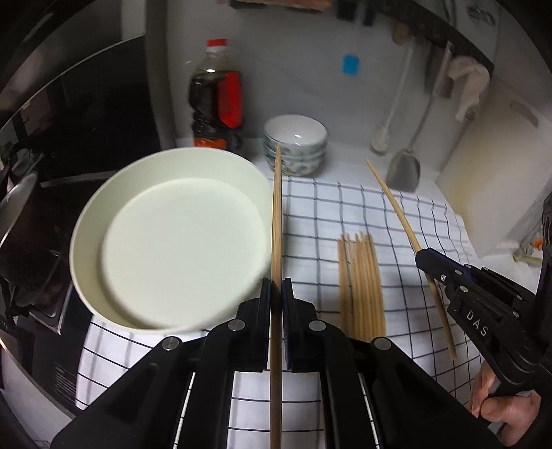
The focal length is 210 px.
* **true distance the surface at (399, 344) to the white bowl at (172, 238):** 352 mm
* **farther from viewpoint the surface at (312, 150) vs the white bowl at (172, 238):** The surface at (312, 150)
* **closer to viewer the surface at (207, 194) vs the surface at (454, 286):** The surface at (454, 286)
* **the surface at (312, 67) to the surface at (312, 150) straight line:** 177 mm
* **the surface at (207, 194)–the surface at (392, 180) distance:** 376 mm
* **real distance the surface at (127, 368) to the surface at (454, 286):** 338 mm
